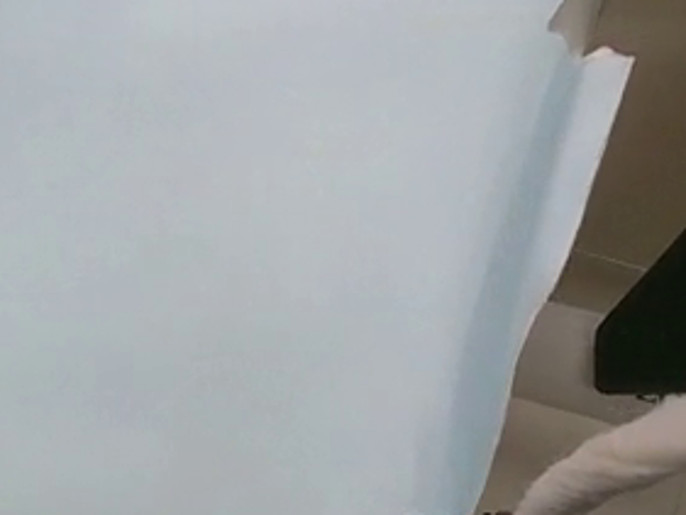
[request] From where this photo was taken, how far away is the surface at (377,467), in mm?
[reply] 170 mm
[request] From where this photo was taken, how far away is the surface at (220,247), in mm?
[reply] 204 mm
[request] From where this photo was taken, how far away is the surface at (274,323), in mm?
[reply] 192 mm
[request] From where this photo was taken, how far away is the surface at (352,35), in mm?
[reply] 198 mm
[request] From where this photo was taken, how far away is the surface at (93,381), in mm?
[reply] 210 mm
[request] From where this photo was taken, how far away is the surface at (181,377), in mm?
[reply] 201 mm
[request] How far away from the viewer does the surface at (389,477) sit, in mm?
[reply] 168 mm
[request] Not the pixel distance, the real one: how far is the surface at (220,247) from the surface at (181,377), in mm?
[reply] 25 mm
